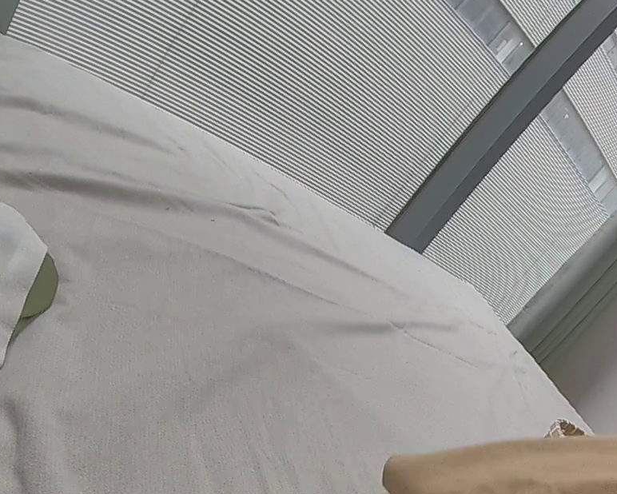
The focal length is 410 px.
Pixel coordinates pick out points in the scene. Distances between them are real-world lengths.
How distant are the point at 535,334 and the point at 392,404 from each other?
5.158 feet

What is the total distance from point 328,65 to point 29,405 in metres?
1.207

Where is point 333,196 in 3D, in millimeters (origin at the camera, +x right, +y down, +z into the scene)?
(80, -170, 1426)

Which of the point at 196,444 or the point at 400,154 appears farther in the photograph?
the point at 400,154

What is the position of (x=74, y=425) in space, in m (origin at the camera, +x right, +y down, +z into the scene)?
(-0.145, 0.095, 0.223)

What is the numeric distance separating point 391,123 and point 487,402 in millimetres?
1007

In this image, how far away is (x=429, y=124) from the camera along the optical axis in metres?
1.400

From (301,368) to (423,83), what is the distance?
119.0cm

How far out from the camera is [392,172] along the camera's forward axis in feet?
4.748

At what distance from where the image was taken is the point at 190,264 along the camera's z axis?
0.454m

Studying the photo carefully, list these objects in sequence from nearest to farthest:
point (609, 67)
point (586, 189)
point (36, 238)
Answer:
point (36, 238) → point (609, 67) → point (586, 189)

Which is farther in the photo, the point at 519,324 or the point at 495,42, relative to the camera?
the point at 519,324

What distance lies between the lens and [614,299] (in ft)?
5.529

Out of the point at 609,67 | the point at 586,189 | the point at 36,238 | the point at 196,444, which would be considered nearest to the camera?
the point at 196,444

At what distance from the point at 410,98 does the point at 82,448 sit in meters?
1.350

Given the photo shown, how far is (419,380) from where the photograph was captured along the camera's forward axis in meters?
0.525

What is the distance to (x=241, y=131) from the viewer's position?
1253mm

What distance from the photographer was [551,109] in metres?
1.335

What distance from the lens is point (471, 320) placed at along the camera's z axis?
1056mm

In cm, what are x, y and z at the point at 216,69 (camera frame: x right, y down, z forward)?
(-25.5, -48.7, 116.3)

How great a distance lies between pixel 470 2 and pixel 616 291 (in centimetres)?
144.4

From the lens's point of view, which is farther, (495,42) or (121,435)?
(495,42)

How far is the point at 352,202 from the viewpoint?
1.457m
